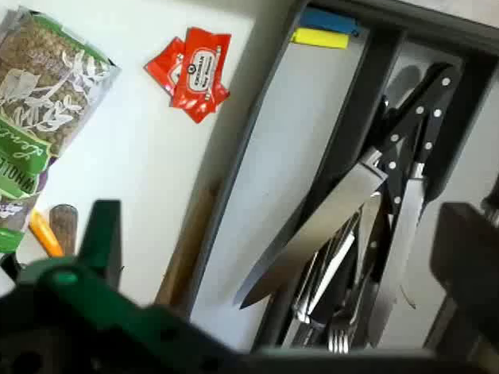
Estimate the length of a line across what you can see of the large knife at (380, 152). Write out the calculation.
True size ≈ 32.7 cm
Opposite edges: (242, 306), (457, 69)
Size in pixels = √((457 - 242)² + (306 - 69)²) = 320 px
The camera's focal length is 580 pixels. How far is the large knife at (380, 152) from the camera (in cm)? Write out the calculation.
Depth = focal length · true size / size in pixels = 580 · 32.7 / 320 = 59.3 cm
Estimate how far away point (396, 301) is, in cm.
66.5
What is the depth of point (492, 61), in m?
0.562
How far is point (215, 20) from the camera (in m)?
0.540
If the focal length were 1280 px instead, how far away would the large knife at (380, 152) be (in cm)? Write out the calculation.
Depth = focal length · true size / size in pixels = 1280 · 32.7 / 320 = 130.8 cm
